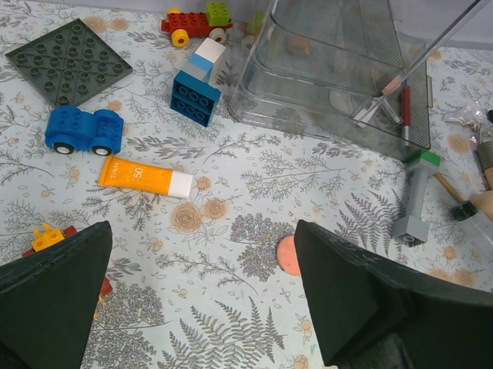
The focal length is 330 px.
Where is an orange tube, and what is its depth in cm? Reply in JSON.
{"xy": [144, 177], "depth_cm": 42.3}
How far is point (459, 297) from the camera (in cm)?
6.5
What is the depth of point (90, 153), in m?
0.443
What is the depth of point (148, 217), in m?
0.422
